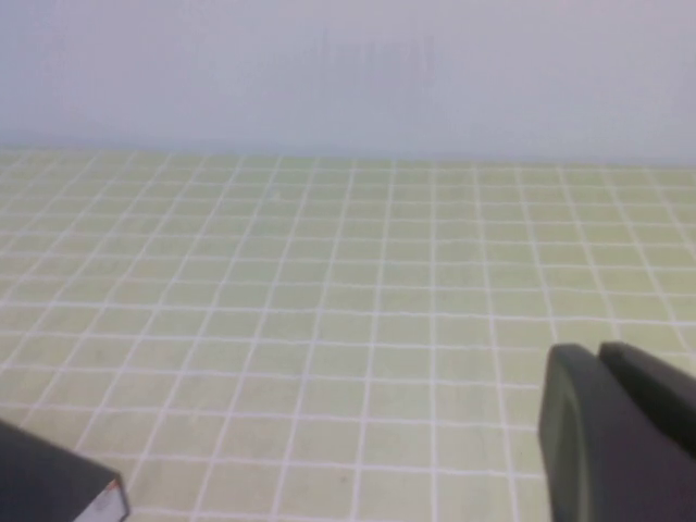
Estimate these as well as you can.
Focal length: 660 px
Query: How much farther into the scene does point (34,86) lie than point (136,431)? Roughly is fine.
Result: Point (34,86) is 15 inches farther back.
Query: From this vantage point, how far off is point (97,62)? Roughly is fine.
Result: The camera is 32 inches from point (97,62).
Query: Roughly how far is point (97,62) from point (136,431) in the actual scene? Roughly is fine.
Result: Roughly 21 inches.
